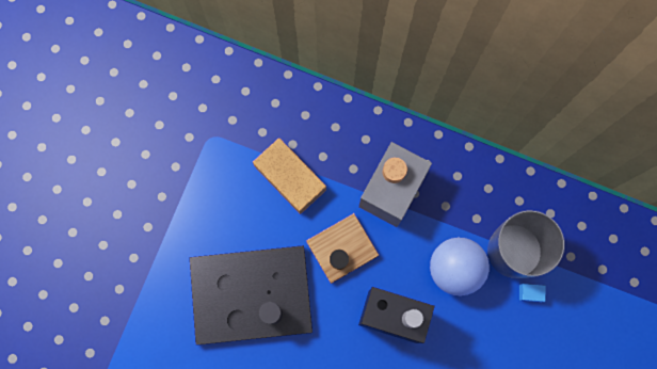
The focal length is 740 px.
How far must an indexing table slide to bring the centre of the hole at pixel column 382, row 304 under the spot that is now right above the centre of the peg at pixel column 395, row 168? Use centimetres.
approx. 15 centimeters
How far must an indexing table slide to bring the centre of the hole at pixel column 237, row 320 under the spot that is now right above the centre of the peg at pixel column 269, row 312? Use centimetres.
approx. 4 centimeters
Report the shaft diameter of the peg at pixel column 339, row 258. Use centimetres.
approx. 2 centimeters
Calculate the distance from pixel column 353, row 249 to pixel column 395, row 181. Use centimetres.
approx. 10 centimeters
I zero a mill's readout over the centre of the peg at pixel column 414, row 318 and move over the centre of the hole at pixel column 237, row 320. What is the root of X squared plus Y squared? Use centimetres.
approx. 19 centimeters
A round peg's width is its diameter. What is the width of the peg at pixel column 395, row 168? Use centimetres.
approx. 3 centimeters
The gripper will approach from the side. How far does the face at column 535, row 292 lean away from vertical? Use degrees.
approx. 90 degrees
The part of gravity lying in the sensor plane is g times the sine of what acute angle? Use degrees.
approx. 12 degrees
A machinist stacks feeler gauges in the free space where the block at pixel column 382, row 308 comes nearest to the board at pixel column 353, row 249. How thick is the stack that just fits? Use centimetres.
approx. 3 centimeters
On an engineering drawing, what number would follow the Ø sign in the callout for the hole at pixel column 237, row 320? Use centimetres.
approx. 2 centimeters
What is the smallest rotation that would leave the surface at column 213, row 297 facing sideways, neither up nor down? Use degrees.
approx. 90 degrees
